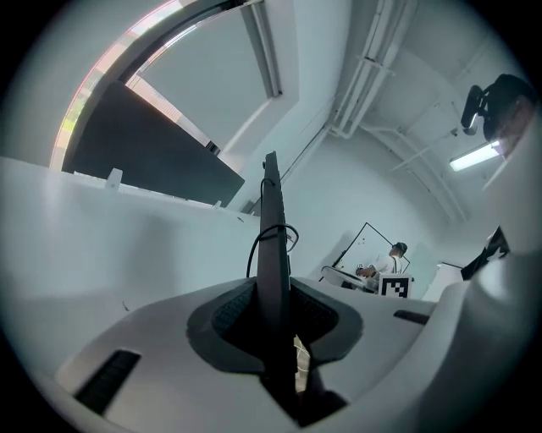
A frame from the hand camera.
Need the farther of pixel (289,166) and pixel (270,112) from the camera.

Pixel (289,166) is further away.

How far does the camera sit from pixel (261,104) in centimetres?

77cm from the camera.

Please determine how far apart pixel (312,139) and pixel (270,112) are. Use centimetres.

approx 129cm

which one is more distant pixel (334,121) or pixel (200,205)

Pixel (334,121) is farther.

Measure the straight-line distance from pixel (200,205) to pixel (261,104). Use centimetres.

Roughly 85cm in a straight line.

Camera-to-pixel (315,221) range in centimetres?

Close to 211cm.

